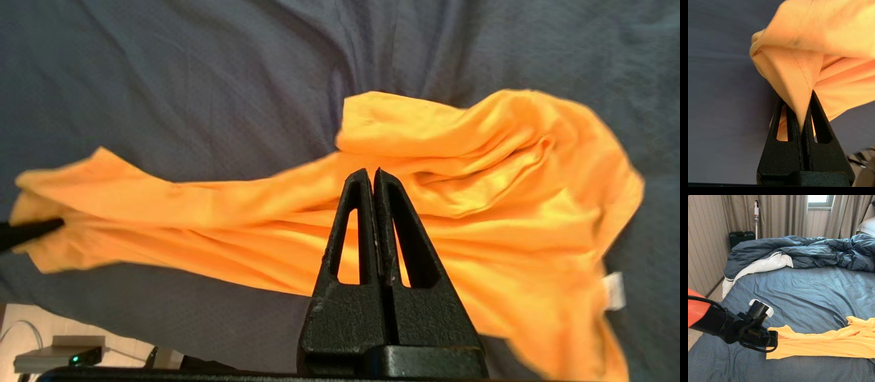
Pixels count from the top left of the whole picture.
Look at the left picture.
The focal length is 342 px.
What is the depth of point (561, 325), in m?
0.24
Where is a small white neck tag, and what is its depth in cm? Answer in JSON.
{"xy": [614, 290], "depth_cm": 25.4}
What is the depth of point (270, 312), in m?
0.33
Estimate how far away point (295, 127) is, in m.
0.34
